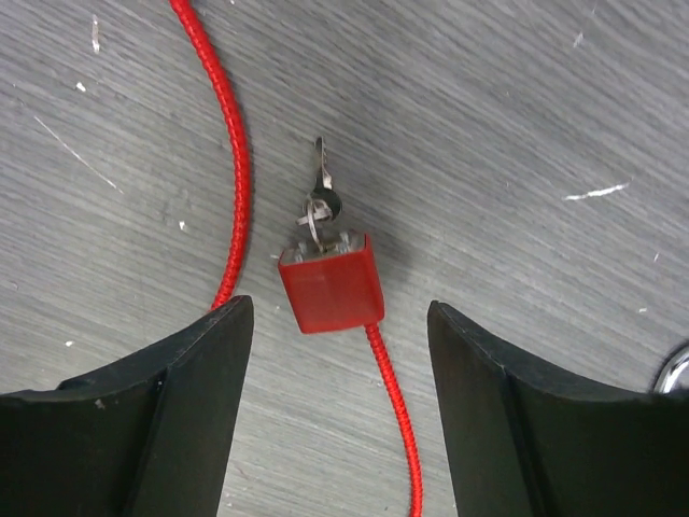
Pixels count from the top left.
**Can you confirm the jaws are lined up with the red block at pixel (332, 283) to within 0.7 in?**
yes

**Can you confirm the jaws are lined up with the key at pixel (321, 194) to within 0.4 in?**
no

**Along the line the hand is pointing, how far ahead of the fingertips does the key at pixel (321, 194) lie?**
1.4 in

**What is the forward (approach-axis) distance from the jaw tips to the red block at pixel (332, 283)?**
0.2 in

